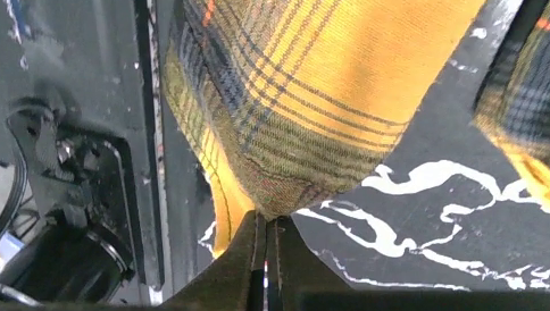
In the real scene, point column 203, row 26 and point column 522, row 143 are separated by 118 millimetres, point to point.
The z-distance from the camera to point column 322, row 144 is 122 millimetres.
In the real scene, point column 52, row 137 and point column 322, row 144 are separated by 202 millimetres, point to point.
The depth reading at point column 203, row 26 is 129 millimetres.
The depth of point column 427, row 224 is 215 millimetres.
